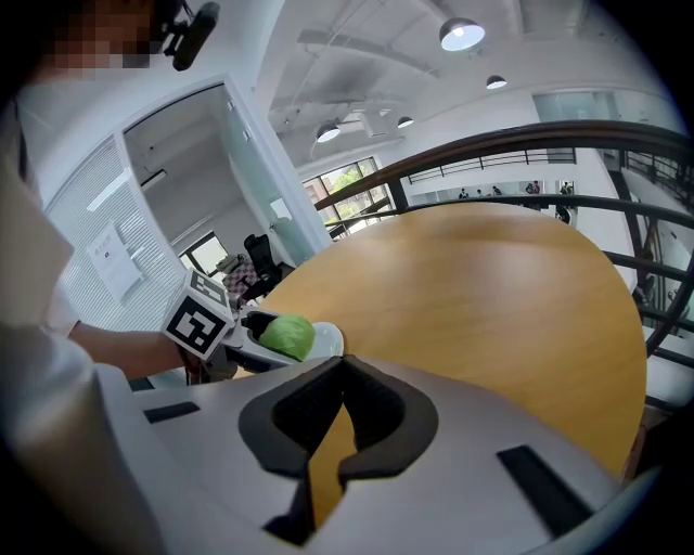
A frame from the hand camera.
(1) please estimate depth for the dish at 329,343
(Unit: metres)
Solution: 0.273
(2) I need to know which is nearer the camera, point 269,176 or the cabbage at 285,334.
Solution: cabbage at 285,334
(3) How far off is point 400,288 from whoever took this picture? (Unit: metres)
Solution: 0.313
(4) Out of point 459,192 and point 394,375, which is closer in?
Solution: point 394,375
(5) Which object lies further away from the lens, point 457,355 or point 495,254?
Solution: point 495,254
